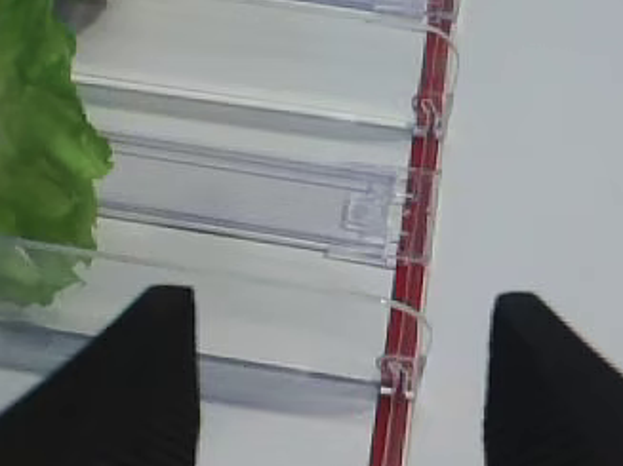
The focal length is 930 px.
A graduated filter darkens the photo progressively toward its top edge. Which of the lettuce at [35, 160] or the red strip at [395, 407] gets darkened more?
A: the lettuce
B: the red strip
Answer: A
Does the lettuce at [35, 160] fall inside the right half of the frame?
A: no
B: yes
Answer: A
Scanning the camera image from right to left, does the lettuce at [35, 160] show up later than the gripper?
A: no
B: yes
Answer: B
